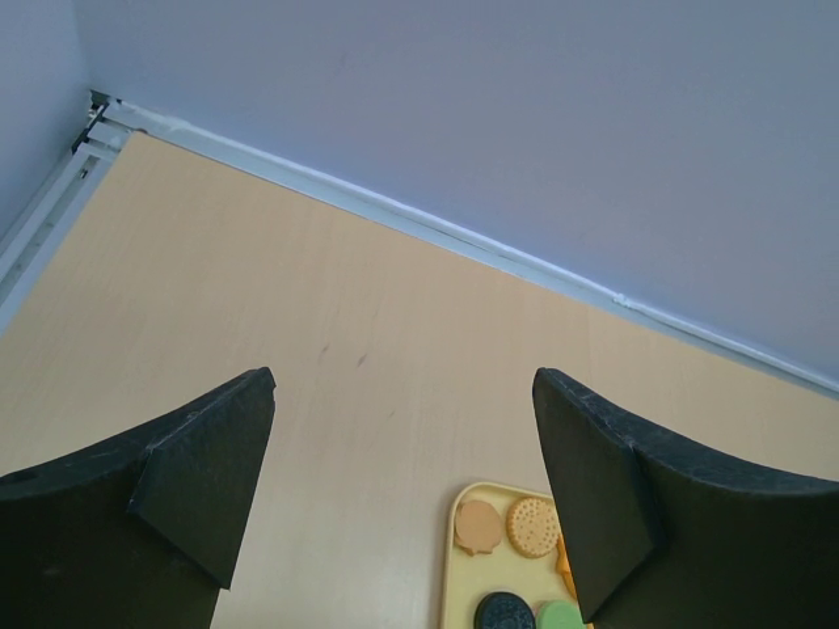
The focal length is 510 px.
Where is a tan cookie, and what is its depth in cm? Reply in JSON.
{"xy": [531, 516], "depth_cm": 43.3}
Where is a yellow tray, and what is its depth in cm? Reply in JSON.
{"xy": [469, 577], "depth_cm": 39.8}
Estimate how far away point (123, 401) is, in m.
0.357
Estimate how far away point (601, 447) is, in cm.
9.9
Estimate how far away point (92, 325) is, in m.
0.371
